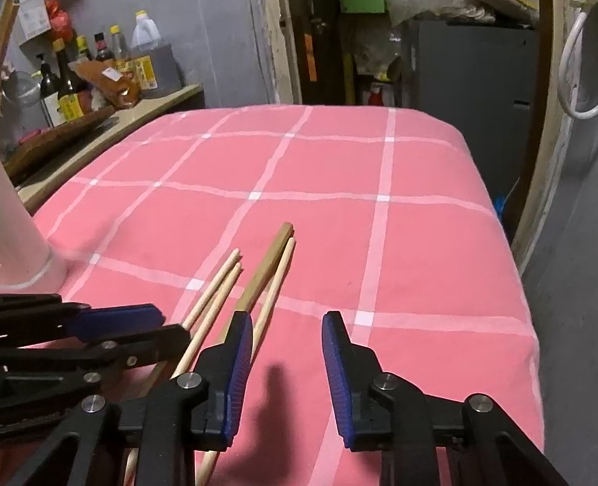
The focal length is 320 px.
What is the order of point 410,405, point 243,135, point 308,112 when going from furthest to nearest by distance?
point 308,112
point 243,135
point 410,405

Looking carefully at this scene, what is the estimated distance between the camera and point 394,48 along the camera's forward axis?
61.02 inches

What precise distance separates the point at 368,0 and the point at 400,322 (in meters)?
1.846

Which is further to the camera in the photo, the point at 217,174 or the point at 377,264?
the point at 217,174

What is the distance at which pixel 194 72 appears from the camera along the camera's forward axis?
0.747m

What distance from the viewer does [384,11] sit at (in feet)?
4.510

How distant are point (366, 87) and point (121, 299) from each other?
189.5 centimetres

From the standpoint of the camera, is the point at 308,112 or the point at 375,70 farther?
the point at 375,70

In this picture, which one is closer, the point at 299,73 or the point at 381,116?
the point at 381,116

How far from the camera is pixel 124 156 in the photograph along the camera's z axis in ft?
1.195

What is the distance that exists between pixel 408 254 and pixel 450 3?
1124mm

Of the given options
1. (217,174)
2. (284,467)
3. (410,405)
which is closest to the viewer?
(410,405)

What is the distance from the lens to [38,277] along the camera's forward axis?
19.4 centimetres

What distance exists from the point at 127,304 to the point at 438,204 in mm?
234

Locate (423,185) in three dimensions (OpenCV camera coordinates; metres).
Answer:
(0.101, -0.046, 0.244)

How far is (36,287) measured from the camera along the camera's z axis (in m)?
0.193

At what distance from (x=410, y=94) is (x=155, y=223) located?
1223 millimetres

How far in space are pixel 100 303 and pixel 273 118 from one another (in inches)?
11.73

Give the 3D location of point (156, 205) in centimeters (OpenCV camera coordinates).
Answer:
(-12.9, -3.4, 26.9)

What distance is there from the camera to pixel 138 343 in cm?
13.2

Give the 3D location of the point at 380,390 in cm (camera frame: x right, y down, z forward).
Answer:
(2.2, 3.8, 7.6)

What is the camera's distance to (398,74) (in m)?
1.381

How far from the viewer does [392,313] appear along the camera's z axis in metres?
0.167
